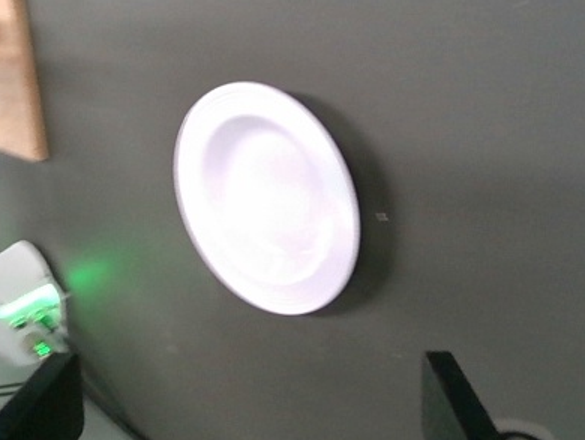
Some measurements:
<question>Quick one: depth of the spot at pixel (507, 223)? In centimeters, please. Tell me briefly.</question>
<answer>Approximately 42.0 centimetres.</answer>
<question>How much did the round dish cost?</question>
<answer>The photo can't tell me what the dish cost.</answer>
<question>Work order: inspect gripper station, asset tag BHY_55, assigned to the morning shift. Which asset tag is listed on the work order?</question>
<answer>The asset tag listed is BHY_55.</answer>
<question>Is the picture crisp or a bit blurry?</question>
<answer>A bit blurry</answer>
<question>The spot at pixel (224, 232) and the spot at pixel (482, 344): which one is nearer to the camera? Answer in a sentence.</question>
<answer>The spot at pixel (482, 344) is in front.</answer>
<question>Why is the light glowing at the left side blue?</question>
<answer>It's green, not blue.</answer>
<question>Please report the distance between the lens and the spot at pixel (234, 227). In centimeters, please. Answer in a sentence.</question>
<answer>I'd say 58.5 centimetres.</answer>
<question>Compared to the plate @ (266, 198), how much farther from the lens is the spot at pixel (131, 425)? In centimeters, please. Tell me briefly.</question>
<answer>Something like 35.3 centimetres.</answer>
